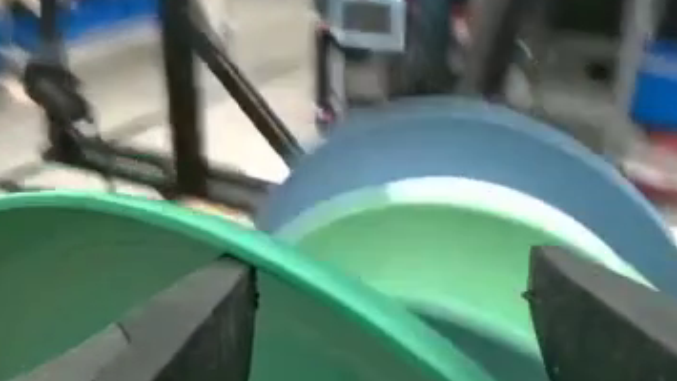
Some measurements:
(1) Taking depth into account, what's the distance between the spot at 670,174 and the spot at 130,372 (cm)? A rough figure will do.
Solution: 282
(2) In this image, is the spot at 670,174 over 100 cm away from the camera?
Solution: yes
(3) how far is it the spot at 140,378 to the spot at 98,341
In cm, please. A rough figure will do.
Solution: 1
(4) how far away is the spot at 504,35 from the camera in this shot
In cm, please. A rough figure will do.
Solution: 56
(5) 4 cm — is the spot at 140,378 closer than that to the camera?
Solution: no
